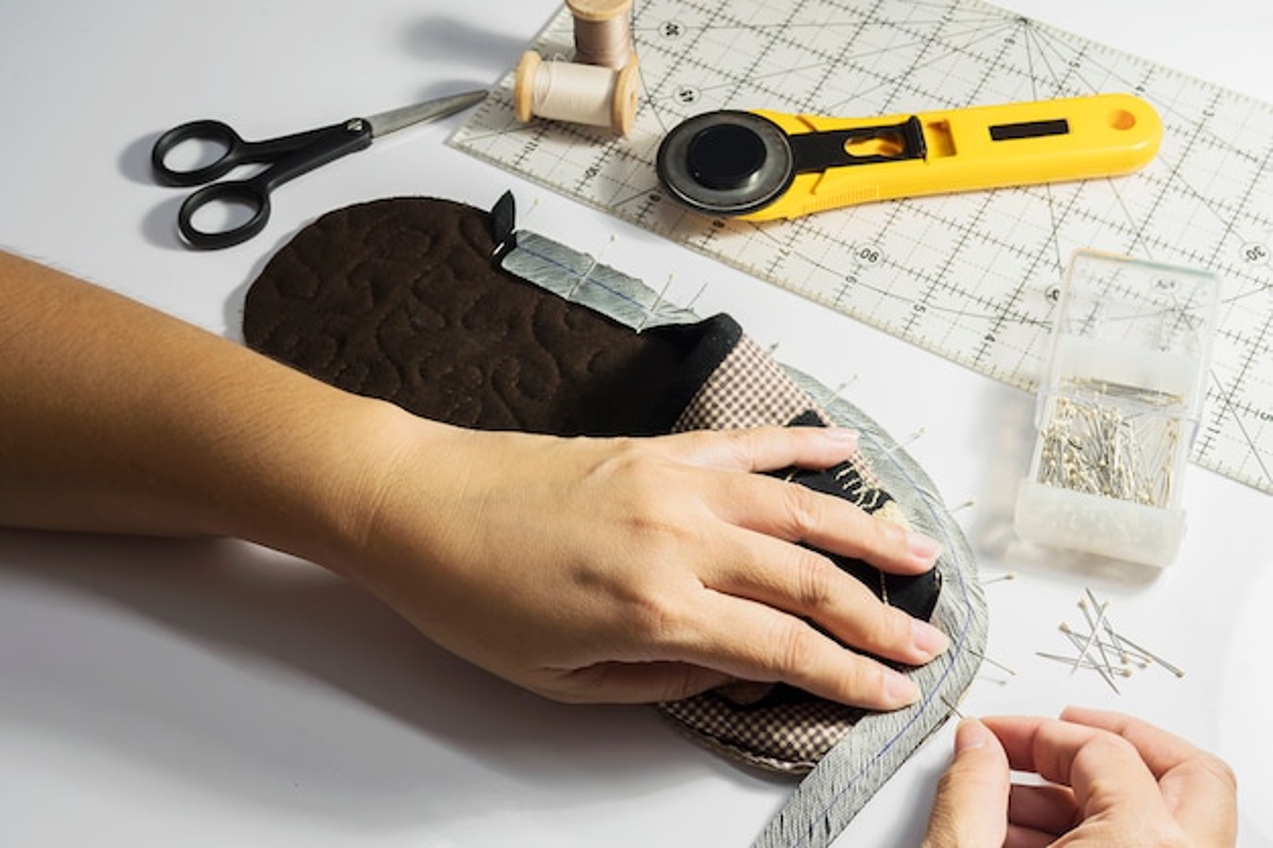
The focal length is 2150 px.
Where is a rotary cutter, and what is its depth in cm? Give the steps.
Position in the image: (897, 155)
Edge pixels: (661, 171), (1162, 131)
Size in the image = sqrt((1162 - 661)^2 + (171 - 131)^2) = 503 px
Physical size ≈ 17.5 cm
Distance from the camera = focal length * physical size / size in the image = 2150 * 17.5 / 503 = 74.8 cm
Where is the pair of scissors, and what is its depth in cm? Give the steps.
Position in the image: (277, 163)
Edge pixels: (163, 184), (485, 94)
Size in the image = sqrt((485 - 163)^2 + (184 - 94)^2) = 334 px
Physical size ≈ 11.8 cm
Distance from the camera = focal length * physical size / size in the image = 2150 * 11.8 / 334 = 76.0 cm
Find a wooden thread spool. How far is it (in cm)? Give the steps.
Position in the image: (576, 92)
Edge pixels: (515, 84), (635, 100)
Size in the image = sqrt((635 - 515)^2 + (100 - 84)^2) = 121 px
Physical size ≈ 4.3 cm
Distance from the camera = focal length * physical size / size in the image = 2150 * 4.3 / 121 = 76.4 cm
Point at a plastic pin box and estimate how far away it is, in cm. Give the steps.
Position in the image: (1119, 409)
Edge pixels: (1090, 552), (1147, 263)
Size in the image = sqrt((1147 - 1090)^2 + (552 - 263)^2) = 295 px
Physical size ≈ 9.5 cm
Distance from the camera = focal length * physical size / size in the image = 2150 * 9.5 / 295 = 69.2 cm
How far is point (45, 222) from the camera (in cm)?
76.2
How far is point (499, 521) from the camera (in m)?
0.63
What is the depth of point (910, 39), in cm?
79.9
